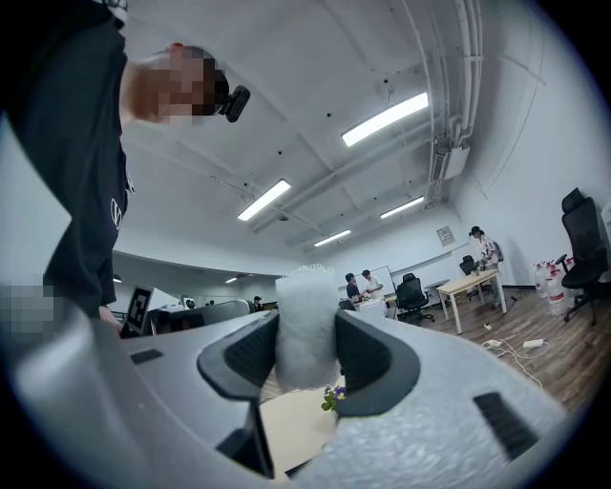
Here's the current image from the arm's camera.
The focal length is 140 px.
pixel (363, 128) depth (m): 1.44
pixel (220, 130) camera distance (m): 1.84
camera-nearest of pixel (261, 112) and pixel (180, 255): pixel (261, 112)
pixel (226, 216) distance to camera (m): 3.69
